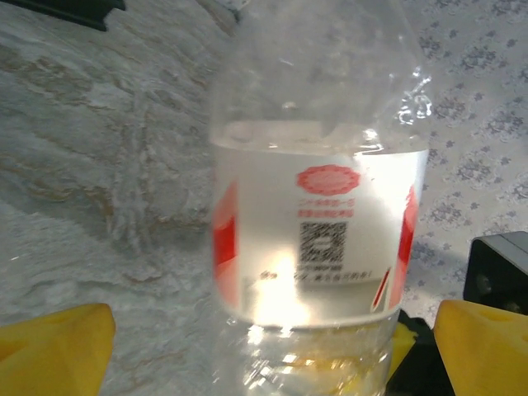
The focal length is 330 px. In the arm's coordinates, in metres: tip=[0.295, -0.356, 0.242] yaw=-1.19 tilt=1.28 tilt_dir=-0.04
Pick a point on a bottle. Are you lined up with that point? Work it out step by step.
Bottle: pixel (290, 318)
Going straight down, the gripper lands at: (272, 320)
Error right in the image ≈ 0.005 m
Error up in the image ≈ 0.001 m
Image right, in the arm's axes = (cos(yaw), sin(yaw)) = (cos(-1.19), sin(-1.19)) = (0.372, -0.928)
Image up, in the arm's axes = (-sin(yaw), cos(yaw)) = (0.928, 0.372)
Move = error right × image right + error up × image up = 0.005 × (0.372, -0.928) + 0.001 × (0.928, 0.372) = (0.003, -0.004) m
Goal = tip + move = (0.295, -0.356) + (0.003, -0.004) = (0.298, -0.360) m
Distance to move = √(0.003² + (-0.004)²) = 0.005 m
Lined up (within 0.02 m)? 0.005 < 0.02, so yes
